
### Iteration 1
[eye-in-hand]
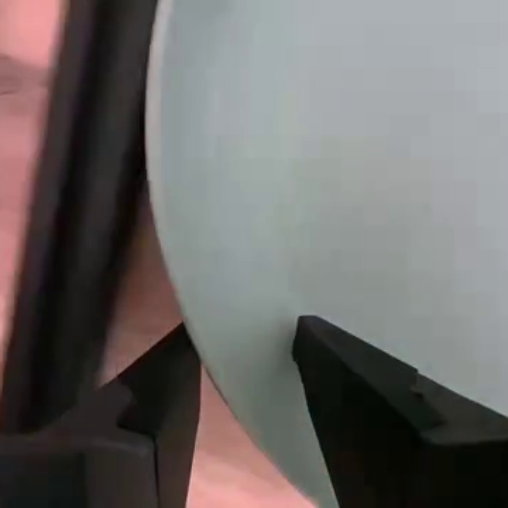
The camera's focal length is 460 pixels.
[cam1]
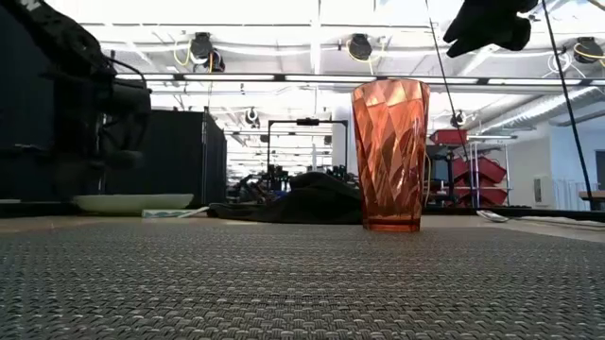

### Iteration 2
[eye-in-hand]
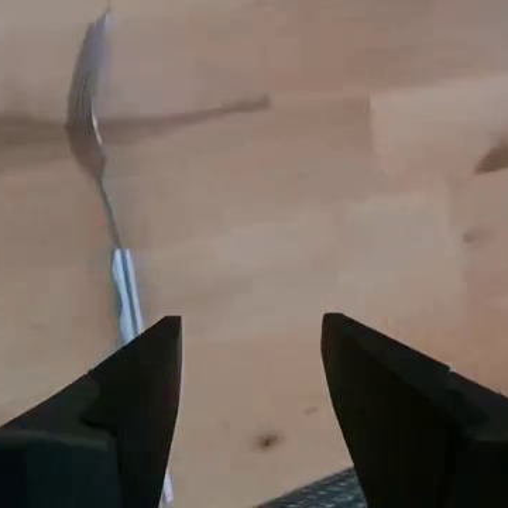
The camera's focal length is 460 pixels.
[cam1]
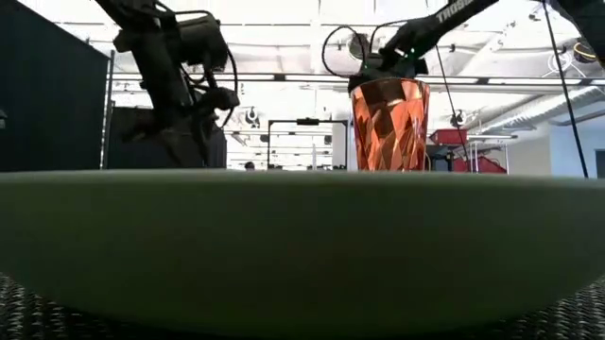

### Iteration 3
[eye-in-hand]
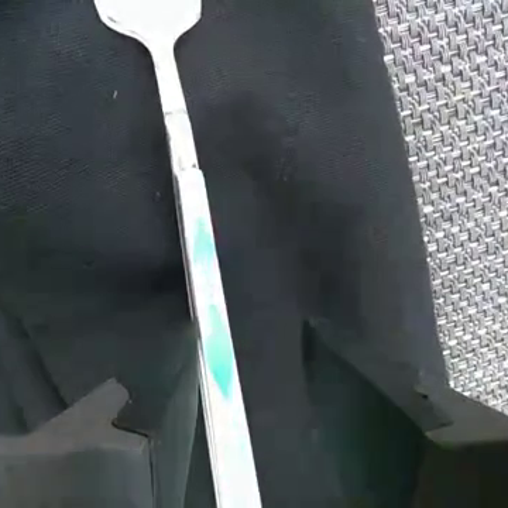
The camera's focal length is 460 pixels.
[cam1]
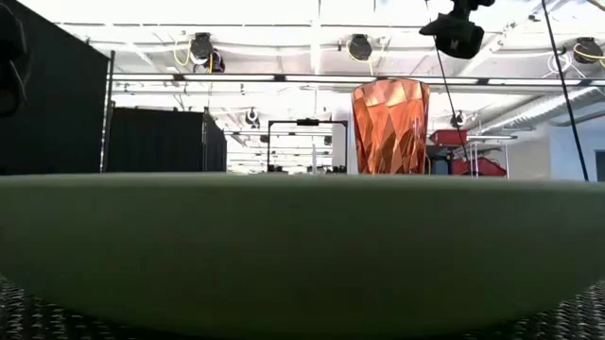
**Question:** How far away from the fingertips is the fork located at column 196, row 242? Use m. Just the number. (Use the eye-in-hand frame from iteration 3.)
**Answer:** 0.028

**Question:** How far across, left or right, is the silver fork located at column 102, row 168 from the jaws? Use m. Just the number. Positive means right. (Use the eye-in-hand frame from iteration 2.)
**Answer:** -0.050

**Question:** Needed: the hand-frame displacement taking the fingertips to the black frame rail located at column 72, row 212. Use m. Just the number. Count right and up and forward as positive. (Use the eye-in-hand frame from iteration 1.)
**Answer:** (-0.043, 0.029, 0.009)

